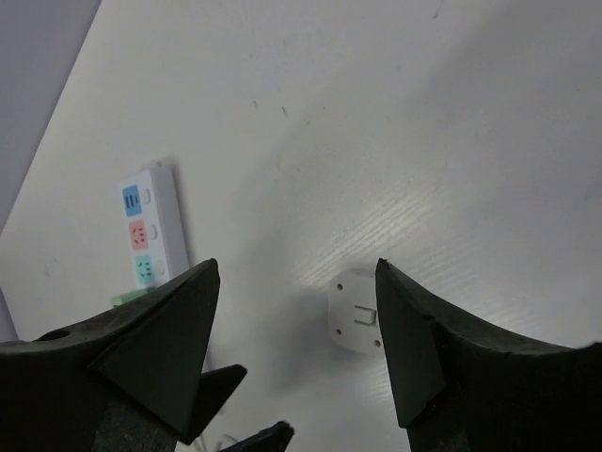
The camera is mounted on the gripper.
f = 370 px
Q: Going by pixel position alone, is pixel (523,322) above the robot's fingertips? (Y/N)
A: N.
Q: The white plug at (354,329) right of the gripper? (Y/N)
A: Y.
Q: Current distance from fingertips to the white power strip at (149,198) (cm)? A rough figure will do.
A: 33 centimeters.
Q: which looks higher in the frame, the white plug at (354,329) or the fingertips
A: The fingertips.
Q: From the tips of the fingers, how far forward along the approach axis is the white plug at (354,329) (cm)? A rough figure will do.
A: 5 centimeters.
